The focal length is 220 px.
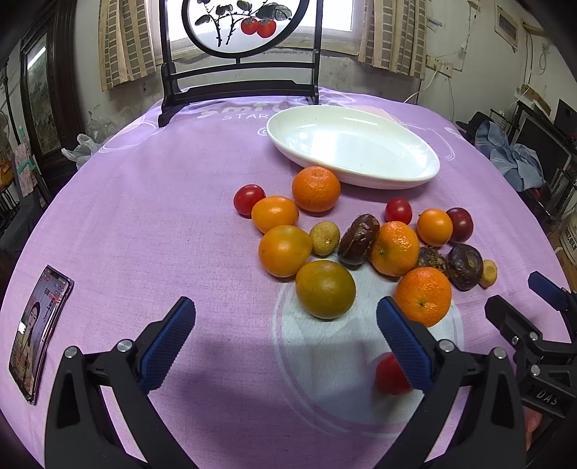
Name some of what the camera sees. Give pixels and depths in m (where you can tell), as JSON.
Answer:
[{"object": "phone", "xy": [36, 331]}, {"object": "greenish orange", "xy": [325, 289], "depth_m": 0.128}]

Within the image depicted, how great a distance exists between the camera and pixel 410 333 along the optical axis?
0.244 feet

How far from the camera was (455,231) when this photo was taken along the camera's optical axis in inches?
7.00

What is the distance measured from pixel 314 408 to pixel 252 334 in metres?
0.06

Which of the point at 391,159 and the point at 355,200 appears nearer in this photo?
the point at 355,200

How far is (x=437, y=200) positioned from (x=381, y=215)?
109 mm

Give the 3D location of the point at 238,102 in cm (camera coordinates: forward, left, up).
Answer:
(44.2, 10.8, 31.6)

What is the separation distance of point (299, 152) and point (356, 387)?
0.21 metres

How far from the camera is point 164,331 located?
0.249ft

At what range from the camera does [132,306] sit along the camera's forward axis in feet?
0.47

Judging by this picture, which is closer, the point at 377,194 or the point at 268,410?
the point at 268,410

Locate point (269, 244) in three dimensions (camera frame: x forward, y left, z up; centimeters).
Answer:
(15.1, 1.0, -0.5)

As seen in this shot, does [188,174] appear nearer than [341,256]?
No

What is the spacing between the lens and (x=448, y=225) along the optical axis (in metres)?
0.17

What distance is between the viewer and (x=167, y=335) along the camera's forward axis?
0.252ft

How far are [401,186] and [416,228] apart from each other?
0.05 meters

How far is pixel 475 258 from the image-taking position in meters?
0.15

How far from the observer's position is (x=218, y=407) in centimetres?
10.3
